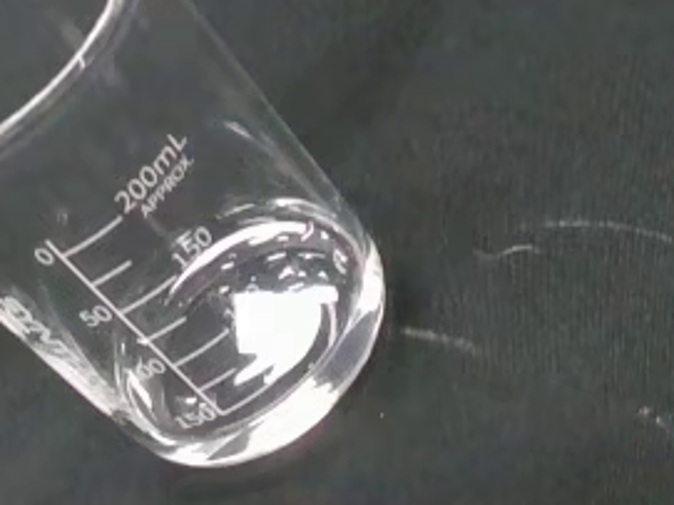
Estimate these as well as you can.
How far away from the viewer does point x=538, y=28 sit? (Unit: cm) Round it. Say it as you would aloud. Thirty-three centimetres
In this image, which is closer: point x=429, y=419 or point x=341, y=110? Point x=429, y=419
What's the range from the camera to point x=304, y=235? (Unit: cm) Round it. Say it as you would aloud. Twenty-eight centimetres
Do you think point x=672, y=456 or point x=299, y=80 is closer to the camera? Point x=672, y=456
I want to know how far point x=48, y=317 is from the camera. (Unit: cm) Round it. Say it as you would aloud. Twenty-six centimetres
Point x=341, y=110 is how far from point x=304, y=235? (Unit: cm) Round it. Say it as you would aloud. Seven centimetres
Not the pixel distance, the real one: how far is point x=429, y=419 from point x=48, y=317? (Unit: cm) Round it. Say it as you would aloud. Seven centimetres
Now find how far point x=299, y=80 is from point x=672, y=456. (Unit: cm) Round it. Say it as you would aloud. Fourteen centimetres
